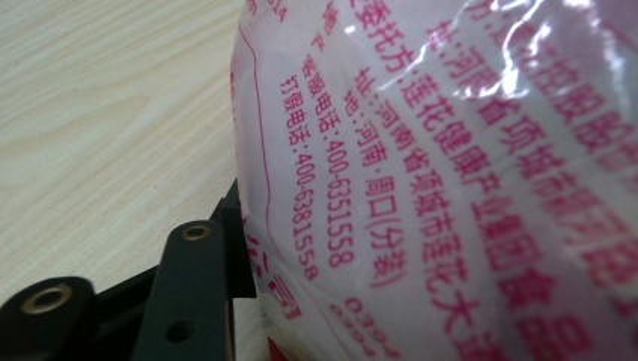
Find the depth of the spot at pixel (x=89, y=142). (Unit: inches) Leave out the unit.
5.0
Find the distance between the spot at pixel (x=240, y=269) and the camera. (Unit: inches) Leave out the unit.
3.2
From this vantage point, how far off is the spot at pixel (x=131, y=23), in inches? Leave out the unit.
6.3
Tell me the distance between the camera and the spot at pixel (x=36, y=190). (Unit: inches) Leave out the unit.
4.6
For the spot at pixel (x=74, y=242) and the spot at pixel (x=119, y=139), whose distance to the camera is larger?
spot at pixel (x=119, y=139)
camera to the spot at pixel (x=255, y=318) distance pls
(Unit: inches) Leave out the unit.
3.8
